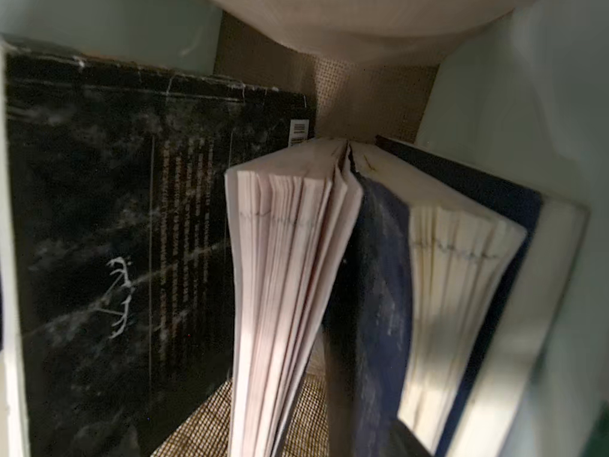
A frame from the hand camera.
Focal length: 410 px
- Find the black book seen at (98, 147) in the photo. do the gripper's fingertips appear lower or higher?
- lower
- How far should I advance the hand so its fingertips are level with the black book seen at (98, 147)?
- 0.051m
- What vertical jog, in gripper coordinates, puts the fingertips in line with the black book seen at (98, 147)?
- 0.048m up
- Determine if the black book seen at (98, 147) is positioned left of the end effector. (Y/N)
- Y
